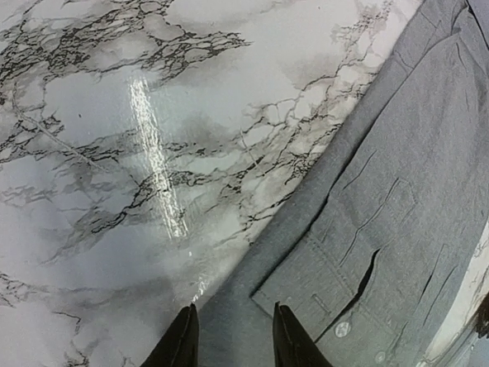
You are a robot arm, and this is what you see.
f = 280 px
<question>Which side should I shove the button at (342,329) from, right or left, so it slides out of the frame across the closer side edge?</question>
<answer>Left</answer>
<question>Dragging the grey cloth at (382,221) to the left in the image: toward the centre or away from the centre?</question>
<answer>Toward the centre</answer>
<question>Turning the photo 90 degrees so its right edge becomes the bottom, would the button at (342,329) be above or below the gripper?</question>
<answer>Below</answer>
<question>Where would you grab the grey cloth at (382,221), its right or left side, to pull it in toward the middle of the image?</question>
<answer>Left</answer>
